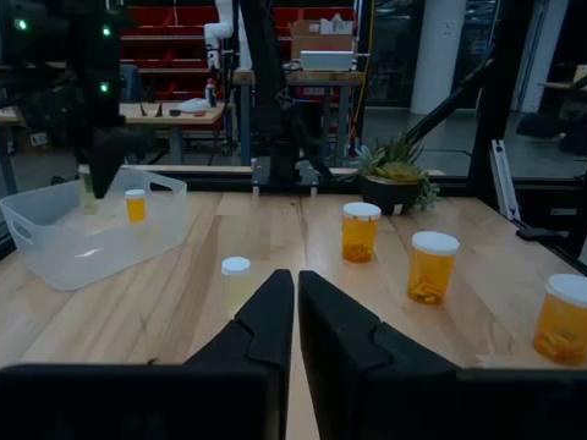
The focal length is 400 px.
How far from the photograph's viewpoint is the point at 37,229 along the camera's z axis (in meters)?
0.391

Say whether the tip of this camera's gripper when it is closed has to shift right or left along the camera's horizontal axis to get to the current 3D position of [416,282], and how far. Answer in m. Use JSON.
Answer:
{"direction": "right", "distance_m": 0.129}

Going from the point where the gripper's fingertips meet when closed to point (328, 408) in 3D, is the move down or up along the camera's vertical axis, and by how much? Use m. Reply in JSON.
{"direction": "down", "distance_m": 0.017}

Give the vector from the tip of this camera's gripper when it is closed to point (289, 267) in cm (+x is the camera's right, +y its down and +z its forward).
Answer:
(-0.8, 3.8, 38.2)

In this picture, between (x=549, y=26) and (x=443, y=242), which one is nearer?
(x=443, y=242)

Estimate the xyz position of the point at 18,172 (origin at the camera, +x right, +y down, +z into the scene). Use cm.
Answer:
(-280.0, -48.2, 381.0)

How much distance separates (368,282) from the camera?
0.466 m

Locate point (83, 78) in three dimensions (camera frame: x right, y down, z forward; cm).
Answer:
(-22.3, -15.1, 40.4)

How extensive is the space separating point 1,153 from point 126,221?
2831 mm

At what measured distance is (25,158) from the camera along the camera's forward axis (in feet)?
14.150

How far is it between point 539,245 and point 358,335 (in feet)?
2.010

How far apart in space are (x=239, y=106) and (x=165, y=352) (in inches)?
100.88

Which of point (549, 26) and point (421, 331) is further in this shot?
point (549, 26)

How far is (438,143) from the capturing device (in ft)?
17.044

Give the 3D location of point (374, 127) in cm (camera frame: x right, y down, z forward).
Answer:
(98.1, -112.6, 491.8)

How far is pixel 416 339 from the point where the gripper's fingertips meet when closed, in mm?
303

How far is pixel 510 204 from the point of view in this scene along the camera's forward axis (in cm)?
68.4

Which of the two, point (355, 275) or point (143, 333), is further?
point (355, 275)

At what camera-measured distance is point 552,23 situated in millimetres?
5107

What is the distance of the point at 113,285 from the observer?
43.2 cm

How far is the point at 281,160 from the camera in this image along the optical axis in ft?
2.418

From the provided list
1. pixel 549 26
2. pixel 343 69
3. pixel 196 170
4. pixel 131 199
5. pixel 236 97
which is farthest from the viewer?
pixel 549 26

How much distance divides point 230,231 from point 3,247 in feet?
1.010

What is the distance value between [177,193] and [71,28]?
0.219 meters

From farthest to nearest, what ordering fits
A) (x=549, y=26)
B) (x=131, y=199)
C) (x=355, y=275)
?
1. (x=549, y=26)
2. (x=131, y=199)
3. (x=355, y=275)

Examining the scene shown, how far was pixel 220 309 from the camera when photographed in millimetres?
400

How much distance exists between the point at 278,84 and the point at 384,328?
0.637 metres
